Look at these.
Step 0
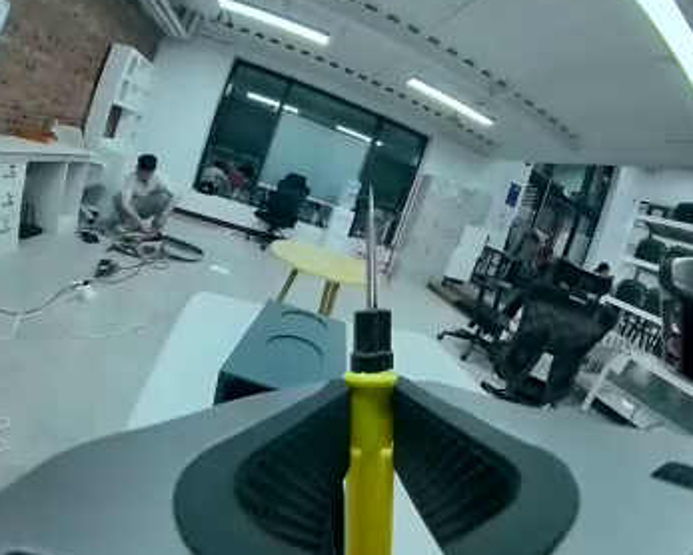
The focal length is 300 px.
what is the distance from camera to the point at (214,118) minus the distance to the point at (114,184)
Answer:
Close to 1.33 m.
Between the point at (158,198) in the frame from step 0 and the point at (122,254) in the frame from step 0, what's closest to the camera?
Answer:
The point at (122,254) in the frame from step 0 is closer.
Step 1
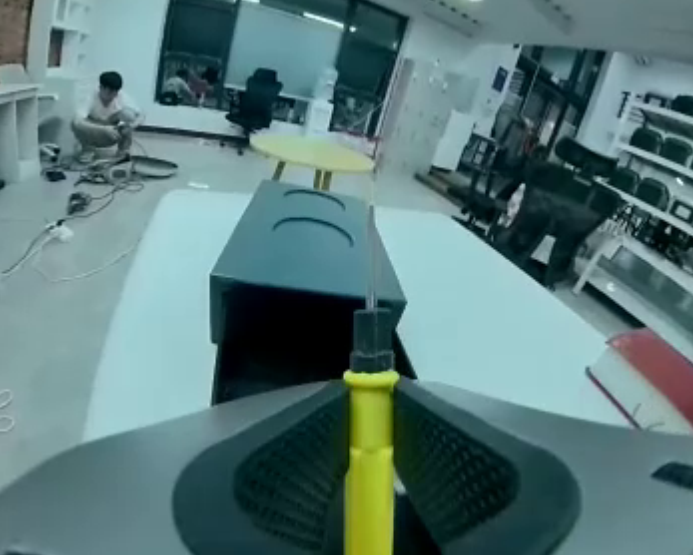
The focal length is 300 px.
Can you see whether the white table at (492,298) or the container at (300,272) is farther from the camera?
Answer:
The white table is deeper.
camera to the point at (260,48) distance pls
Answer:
Its depth is about 3.67 m.
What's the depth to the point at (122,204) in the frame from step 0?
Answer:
The point at (122,204) in the frame from step 0 sits about 2.59 m away.
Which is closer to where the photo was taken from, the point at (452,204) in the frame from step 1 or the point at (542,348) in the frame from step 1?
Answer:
The point at (542,348) in the frame from step 1.
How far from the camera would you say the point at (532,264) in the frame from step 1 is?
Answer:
1.64 m or so.
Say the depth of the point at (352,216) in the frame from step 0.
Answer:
I'd estimate 4.69 m.
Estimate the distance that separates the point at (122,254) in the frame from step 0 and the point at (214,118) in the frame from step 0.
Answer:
Approximately 2.96 m.
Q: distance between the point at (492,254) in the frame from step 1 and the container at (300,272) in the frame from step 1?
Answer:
0.47 m
